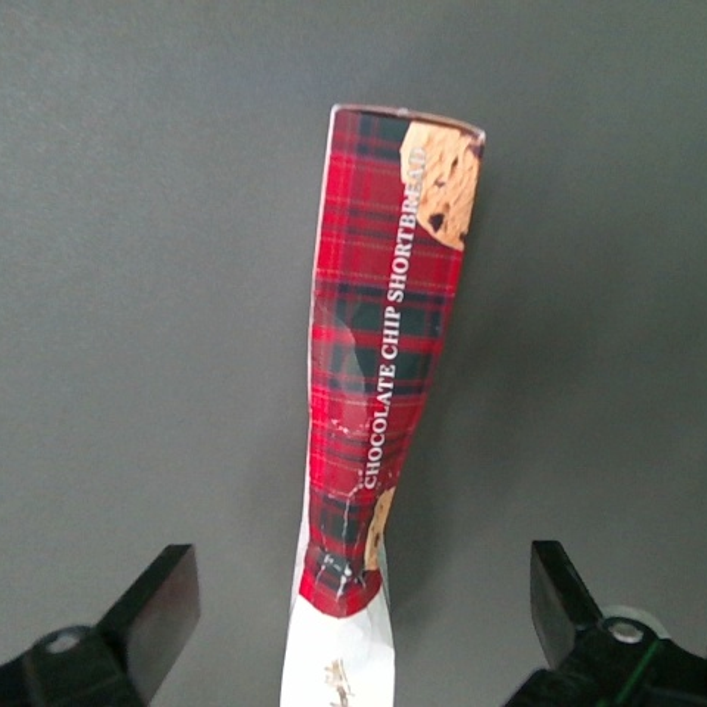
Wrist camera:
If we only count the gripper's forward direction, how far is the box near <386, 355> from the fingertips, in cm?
Close to 2.5 centimeters.
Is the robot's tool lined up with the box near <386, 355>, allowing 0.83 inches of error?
Nope.
